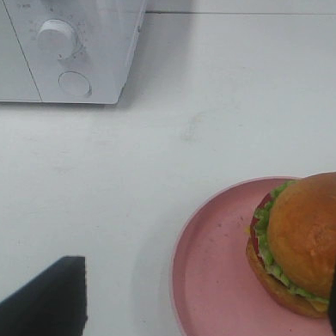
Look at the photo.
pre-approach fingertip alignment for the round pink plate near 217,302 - Right: 1.2 centimetres and down: 16.3 centimetres
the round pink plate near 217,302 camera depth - 37.0 centimetres
